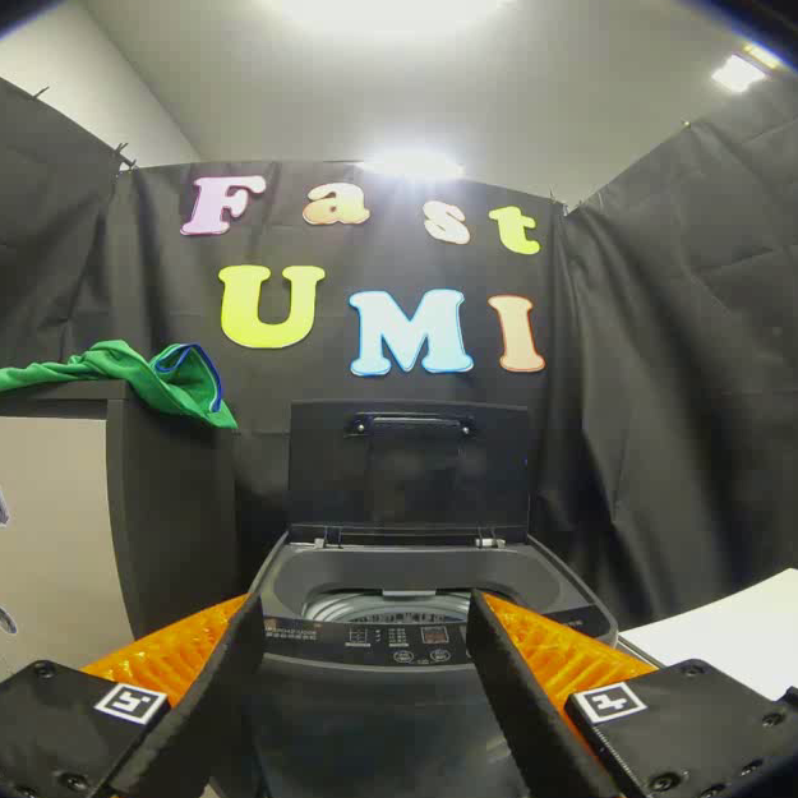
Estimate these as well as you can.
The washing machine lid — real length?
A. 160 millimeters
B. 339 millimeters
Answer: B.
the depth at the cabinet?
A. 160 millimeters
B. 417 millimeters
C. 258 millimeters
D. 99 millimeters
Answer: C.
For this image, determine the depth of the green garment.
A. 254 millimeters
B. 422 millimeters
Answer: A.
